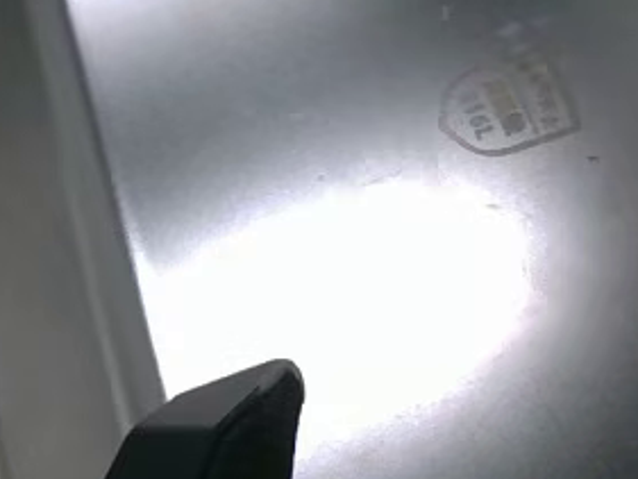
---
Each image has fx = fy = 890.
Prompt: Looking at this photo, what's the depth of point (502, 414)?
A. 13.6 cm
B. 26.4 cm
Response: A

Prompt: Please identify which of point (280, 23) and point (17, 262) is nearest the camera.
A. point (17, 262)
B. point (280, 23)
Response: A

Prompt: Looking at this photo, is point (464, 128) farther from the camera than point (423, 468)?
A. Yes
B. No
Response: A

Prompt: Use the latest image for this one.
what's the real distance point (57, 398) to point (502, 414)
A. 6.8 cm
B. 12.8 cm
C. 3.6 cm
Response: A

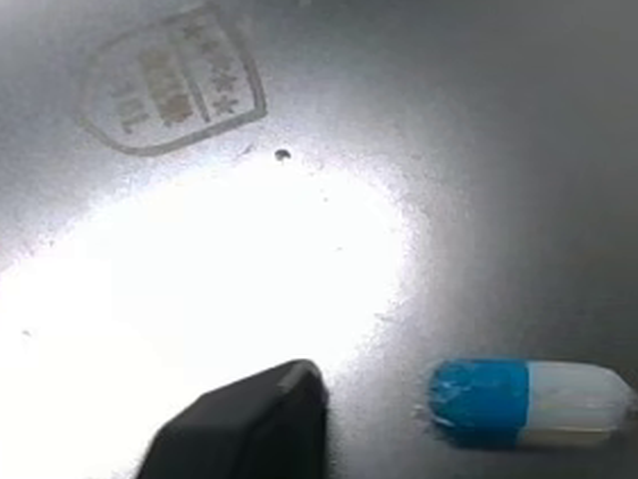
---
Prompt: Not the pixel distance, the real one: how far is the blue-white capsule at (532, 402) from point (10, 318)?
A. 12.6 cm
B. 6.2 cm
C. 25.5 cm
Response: B

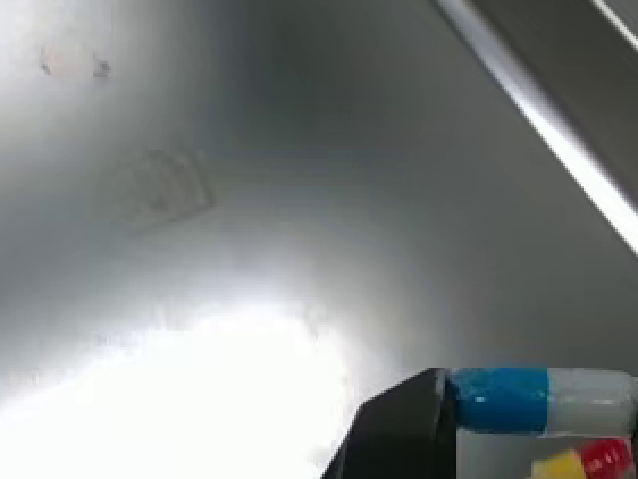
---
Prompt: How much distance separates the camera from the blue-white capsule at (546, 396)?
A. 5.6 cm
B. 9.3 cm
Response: B

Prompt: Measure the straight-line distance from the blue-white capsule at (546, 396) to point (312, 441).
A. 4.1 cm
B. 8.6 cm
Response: B

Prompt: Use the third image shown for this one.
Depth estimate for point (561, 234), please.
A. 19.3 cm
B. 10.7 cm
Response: A

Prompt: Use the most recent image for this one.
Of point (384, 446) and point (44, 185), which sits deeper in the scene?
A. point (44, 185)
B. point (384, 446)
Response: A

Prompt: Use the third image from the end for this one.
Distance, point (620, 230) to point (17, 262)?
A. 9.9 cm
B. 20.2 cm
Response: A

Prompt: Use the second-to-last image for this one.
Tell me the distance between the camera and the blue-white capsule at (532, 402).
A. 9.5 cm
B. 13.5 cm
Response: A

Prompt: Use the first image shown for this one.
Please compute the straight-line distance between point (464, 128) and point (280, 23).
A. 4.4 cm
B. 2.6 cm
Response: A

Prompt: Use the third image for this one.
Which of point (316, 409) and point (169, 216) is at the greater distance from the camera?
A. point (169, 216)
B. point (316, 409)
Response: A

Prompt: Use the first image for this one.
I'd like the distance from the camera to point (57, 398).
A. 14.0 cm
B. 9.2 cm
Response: A

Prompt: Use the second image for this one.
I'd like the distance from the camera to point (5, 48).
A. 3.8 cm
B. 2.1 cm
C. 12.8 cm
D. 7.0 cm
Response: C

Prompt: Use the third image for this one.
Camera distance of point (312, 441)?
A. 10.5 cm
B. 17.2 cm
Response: B

